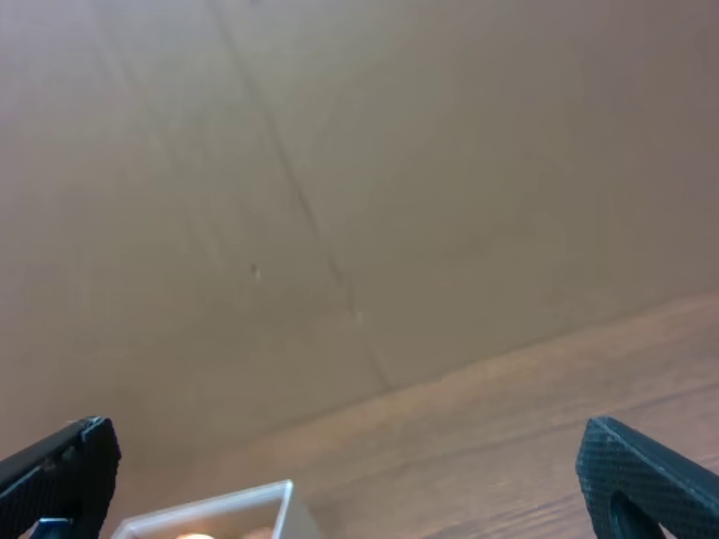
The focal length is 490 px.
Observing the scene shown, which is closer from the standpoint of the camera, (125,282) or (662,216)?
(662,216)

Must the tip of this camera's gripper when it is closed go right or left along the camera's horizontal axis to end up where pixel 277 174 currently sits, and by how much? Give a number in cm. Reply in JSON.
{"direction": "left", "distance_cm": 9.8}

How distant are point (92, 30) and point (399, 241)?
44.4 cm

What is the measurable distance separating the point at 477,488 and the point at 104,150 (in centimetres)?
58.1

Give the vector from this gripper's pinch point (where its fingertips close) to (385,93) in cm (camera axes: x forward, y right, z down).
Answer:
(46.8, 3.4, -23.8)

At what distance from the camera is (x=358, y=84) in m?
0.561

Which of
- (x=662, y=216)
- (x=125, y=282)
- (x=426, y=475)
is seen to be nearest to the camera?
(x=426, y=475)

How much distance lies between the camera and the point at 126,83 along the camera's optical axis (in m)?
0.571

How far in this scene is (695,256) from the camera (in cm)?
60.8

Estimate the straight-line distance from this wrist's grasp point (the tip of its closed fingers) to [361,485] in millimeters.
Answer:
491

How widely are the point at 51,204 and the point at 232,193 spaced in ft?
0.814

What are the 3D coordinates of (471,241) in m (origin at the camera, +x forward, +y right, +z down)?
(0.617, 0.140, -0.035)

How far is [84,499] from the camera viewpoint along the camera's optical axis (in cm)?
8.3

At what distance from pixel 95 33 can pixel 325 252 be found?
0.377 meters

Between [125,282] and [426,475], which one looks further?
[125,282]

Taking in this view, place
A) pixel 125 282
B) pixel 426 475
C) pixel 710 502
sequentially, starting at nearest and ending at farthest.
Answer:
pixel 710 502
pixel 426 475
pixel 125 282

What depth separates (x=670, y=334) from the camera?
569 mm

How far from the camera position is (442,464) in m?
0.523

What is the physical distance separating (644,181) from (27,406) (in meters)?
0.925

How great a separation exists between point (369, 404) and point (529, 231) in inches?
12.50

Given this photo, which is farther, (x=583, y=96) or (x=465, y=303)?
(x=465, y=303)

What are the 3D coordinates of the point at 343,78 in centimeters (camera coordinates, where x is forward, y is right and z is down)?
(56.0, -1.8, -22.1)

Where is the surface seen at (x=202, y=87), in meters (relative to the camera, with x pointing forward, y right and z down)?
(0.569, -0.186, -0.217)

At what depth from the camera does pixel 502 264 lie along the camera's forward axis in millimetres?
624

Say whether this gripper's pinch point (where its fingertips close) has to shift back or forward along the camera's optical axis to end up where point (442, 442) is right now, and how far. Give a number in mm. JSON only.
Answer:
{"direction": "forward", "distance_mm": 461}

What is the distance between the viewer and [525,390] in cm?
58.2

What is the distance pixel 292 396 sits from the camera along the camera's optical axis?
27.72 inches
